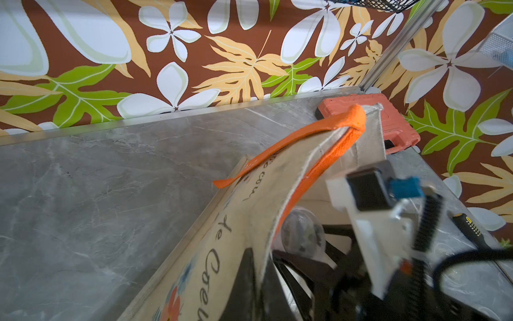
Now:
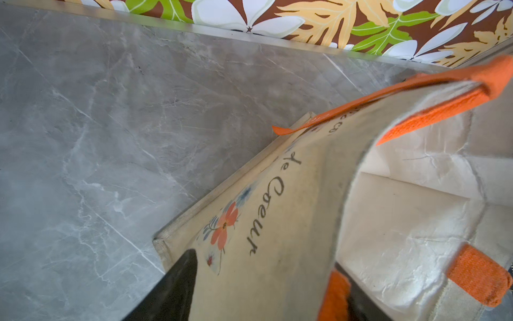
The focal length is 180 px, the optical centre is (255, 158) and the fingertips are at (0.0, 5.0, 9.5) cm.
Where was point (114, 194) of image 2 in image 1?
[39, 316]
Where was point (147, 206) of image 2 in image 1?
[81, 314]
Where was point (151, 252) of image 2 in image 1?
out of view
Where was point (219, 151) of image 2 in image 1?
[160, 224]
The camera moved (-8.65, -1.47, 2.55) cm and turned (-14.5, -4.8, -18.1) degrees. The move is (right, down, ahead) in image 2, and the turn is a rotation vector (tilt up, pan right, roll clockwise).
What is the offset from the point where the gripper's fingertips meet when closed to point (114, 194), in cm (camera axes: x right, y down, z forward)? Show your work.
Same point in image 1: (39, 316)
Lens distortion: small
Without the rotation = (39, 316) rotated by (14.5, 4.8, 18.1) degrees = (70, 186)
Parallax in x = 70 − 114 = -44 px
Pixels from centre = 70 − 255 = -185 px
Depth = (focal length × move right − pixels from centre × move ahead) ÷ parallax = (180 × (-8.65) − (-185) × 2.55) ÷ (-44) = (-1557 − (-471.75)) ÷ (-44) = -1085.25 ÷ (-44) = 24.7 cm
Right of the camera ≈ -19.4 cm
Down from the camera ≈ 4.6 cm
Offset = (right, down, depth) − fingertips = (-19.4, 4.6, 24.7) − (0.0, 5.0, 9.5) = (-19.4, -0.4, 15.2) cm
Would the fingertips close on that exact spot? no
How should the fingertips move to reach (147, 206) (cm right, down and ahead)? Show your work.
Same point in image 1: (81, 314)
Lens distortion: small
Without the rotation = (81, 314) rotated by (14.5, 4.8, 18.1) degrees = (101, 196)
Parallax in x = 101 − 147 = -46 px
Pixels from centre = 101 − 255 = -154 px
Depth = (focal length × move right − pixels from centre × move ahead) ÷ parallax = (180 × (-8.65) − (-154) × 2.55) ÷ (-46) = (-1557 − (-392.7)) ÷ (-46) = -1164.3 ÷ (-46) = 25.3 cm
Right of the camera ≈ -15.2 cm
Down from the camera ≈ 6.3 cm
Offset = (right, down, depth) − fingertips = (-15.2, 6.3, 25.3) − (0.0, 5.0, 9.5) = (-15.2, 1.3, 15.8) cm
Would the fingertips close on that exact spot? no
